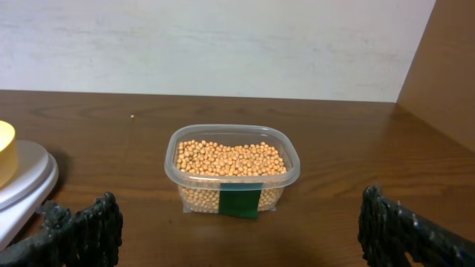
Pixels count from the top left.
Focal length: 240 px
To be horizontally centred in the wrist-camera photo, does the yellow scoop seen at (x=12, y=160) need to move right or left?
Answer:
Right
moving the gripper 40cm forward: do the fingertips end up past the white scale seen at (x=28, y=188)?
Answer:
Yes
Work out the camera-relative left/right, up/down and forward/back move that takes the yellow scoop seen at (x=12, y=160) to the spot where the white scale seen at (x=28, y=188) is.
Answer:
Right 1.6cm, down 3.1cm and forward 0.3cm
